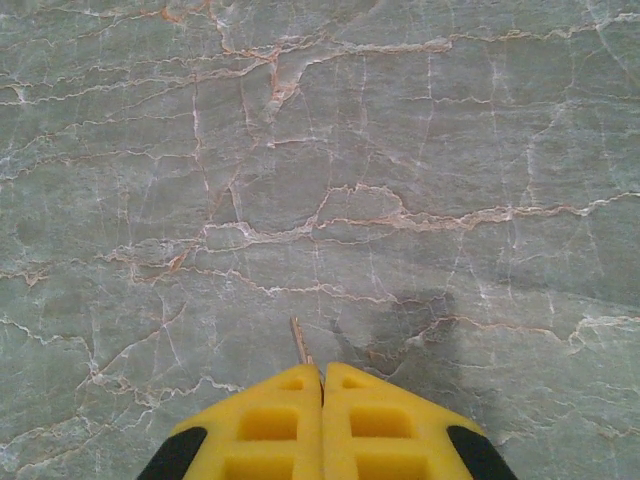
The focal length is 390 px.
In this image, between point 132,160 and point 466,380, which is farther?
point 132,160

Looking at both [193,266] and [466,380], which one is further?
[193,266]

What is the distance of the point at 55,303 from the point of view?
0.162 m

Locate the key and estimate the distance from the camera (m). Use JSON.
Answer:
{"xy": [297, 343], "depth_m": 0.137}

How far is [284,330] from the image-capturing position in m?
0.140

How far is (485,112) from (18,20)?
239 millimetres

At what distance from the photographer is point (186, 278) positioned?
0.499 ft

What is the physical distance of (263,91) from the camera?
16.3 centimetres

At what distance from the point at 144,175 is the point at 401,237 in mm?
111

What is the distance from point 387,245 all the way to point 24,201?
6.53 inches

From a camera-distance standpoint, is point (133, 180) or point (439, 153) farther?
point (133, 180)

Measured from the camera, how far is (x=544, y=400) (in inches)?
4.65

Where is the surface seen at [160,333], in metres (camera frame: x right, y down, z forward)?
(-0.063, 0.037, 0.149)

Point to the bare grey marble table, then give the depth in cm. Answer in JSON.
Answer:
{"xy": [420, 150], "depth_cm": 14.4}

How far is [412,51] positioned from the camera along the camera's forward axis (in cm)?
15.3

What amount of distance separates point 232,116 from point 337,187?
5.7cm

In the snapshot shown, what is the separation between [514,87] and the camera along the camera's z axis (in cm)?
14.1

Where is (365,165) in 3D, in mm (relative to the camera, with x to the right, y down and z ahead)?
(16, -27, 147)

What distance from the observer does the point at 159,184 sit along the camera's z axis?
0.538 feet
